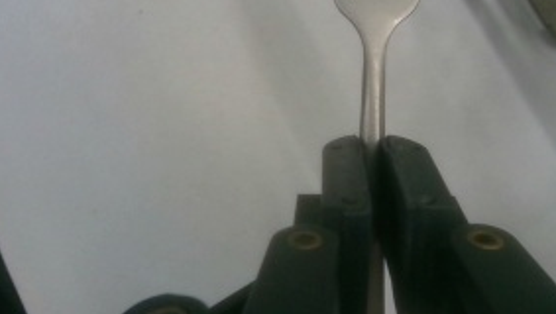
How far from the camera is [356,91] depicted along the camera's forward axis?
0.585 ft

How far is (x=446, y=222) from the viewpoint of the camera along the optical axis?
68 millimetres

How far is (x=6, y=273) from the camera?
0.608 feet

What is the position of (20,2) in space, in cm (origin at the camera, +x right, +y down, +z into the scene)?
(-11.2, -6.8, 20.0)

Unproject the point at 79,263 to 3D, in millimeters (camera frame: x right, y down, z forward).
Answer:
(-78, 42, 183)

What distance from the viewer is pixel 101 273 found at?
0.181m

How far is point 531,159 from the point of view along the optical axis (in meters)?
0.167

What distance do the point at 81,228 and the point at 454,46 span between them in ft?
0.568

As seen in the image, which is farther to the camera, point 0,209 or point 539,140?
point 0,209

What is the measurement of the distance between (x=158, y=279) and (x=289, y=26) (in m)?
0.118

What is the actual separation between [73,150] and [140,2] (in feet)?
0.228

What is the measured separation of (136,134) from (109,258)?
0.051 meters

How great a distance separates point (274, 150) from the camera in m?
0.179

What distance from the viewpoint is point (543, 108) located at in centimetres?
16.8

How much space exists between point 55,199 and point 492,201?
17.8 centimetres

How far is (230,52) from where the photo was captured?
187 millimetres

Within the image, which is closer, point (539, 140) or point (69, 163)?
point (539, 140)

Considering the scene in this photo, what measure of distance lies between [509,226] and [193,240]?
0.421 ft

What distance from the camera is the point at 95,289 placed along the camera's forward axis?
181mm

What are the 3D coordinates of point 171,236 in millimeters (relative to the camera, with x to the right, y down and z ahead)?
(-42, 32, 180)
